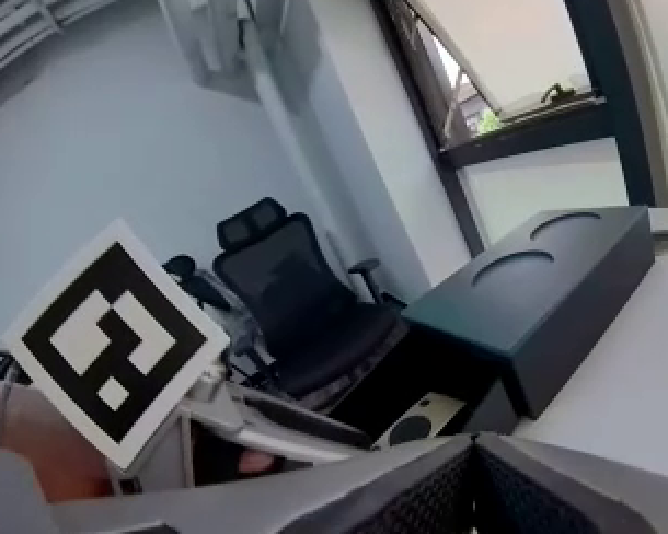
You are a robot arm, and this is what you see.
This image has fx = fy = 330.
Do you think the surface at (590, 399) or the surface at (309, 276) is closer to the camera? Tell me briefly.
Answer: The surface at (590, 399), by the look of it.
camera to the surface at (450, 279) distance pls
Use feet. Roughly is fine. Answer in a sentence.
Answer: The surface at (450, 279) sits about 1 ft away.
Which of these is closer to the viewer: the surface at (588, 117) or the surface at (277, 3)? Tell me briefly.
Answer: The surface at (588, 117), by the look of it.
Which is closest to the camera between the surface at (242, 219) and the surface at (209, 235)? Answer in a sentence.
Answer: It's the surface at (242, 219).
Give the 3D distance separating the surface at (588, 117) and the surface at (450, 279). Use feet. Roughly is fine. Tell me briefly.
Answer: roughly 2 ft
